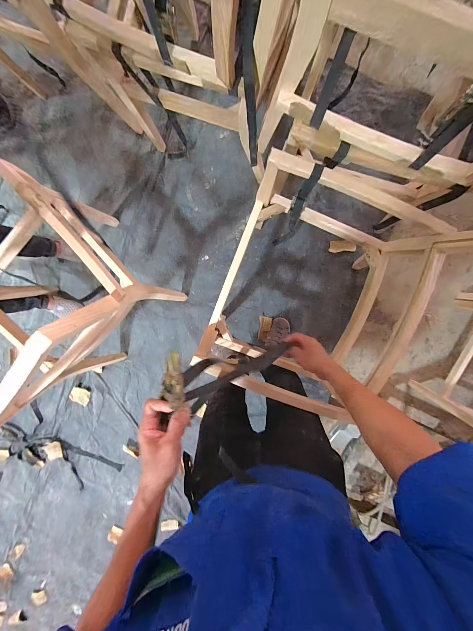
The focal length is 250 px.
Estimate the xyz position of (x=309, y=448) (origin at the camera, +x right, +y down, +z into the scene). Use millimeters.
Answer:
(161, 294, 557)

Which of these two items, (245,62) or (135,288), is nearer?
(245,62)

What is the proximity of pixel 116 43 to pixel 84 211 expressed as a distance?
2.289ft

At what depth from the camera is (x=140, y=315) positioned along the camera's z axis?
131.0 cm

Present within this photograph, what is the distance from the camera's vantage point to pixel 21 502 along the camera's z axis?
1.499 m

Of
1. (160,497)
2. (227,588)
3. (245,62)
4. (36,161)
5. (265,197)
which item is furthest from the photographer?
(36,161)

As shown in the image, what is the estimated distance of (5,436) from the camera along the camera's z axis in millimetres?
1461

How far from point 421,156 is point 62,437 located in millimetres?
1931

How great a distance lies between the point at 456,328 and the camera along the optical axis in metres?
1.182

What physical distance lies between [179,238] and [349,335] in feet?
2.914

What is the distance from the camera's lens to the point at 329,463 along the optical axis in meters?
0.532

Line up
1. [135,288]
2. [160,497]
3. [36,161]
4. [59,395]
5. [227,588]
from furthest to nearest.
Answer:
1. [59,395]
2. [36,161]
3. [135,288]
4. [160,497]
5. [227,588]

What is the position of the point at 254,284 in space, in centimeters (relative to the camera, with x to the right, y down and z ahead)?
(9.0, -15.0, 123.7)

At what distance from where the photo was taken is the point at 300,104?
531 millimetres

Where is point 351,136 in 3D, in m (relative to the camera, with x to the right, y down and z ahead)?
(0.251, -0.388, 0.548)

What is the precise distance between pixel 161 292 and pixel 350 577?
95.9 cm

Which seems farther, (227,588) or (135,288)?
(135,288)

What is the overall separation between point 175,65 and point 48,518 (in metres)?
2.240

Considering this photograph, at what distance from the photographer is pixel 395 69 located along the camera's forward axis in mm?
1026

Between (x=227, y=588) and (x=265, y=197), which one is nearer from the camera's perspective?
(x=227, y=588)

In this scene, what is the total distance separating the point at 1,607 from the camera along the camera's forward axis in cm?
160.0

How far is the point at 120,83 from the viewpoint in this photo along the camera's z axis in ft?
2.581

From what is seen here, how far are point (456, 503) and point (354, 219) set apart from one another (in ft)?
3.725
